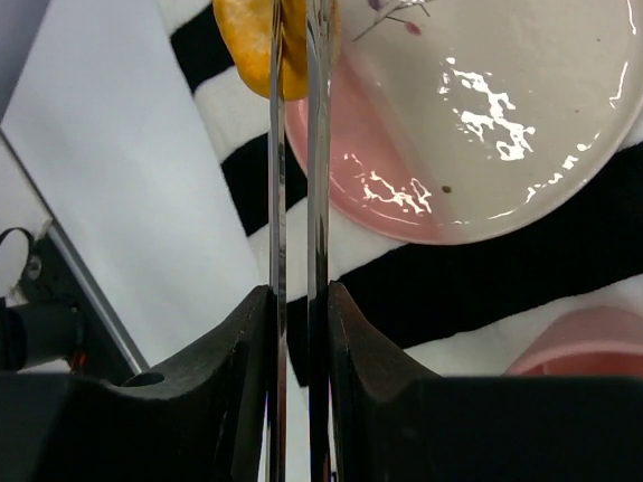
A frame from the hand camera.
Q1. Estimate how far from the lens the point at (256, 21) is. Give it in inches. A rough figure will do.
A1. 8 inches

Q2. How far from the camera would you say the point at (287, 426) is? Give it in inches. A rough figure will do.
A2. 13 inches

Q3. What's the camera depth reading for the point at (58, 94)? Give it in inches. A rough figure will do.
A3. 18 inches

Q4. Where along the depth axis is the point at (511, 68), counting from the camera? Give it in inches. A rough figure will do.
A4. 9 inches

Q5. Could you estimate how far the point at (294, 91) is from the camera? Give it in inches. A rough figure will do.
A5. 7 inches

Q6. Please tell me whether the point at (425, 68) or the point at (303, 22) is farther from the camera.
A6. the point at (425, 68)

